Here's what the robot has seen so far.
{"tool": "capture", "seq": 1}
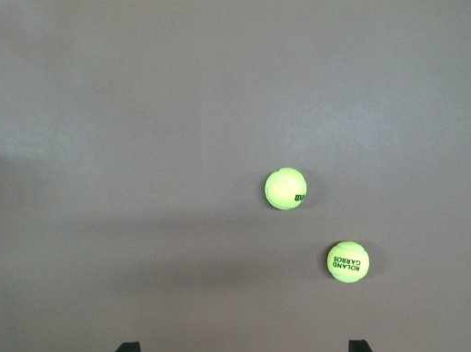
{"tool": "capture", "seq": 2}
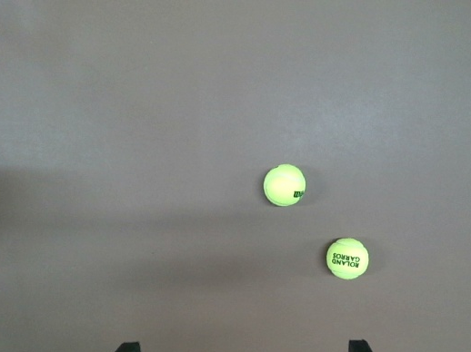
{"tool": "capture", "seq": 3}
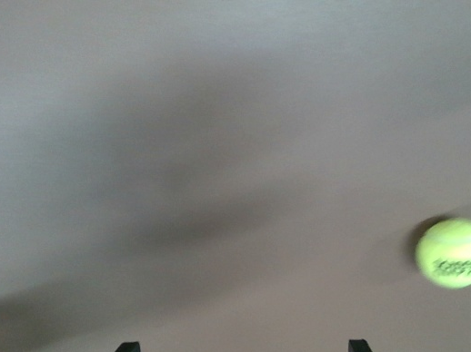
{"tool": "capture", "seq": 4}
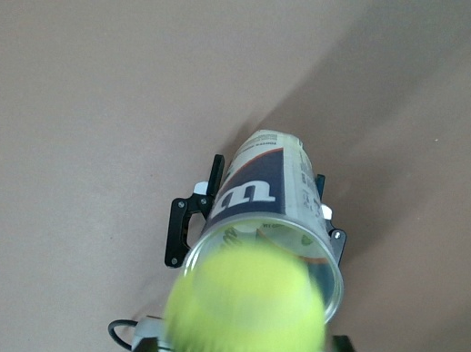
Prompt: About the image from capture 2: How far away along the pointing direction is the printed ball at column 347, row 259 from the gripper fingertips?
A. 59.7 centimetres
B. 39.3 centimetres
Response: B

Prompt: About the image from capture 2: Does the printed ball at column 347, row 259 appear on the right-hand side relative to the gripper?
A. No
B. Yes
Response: B

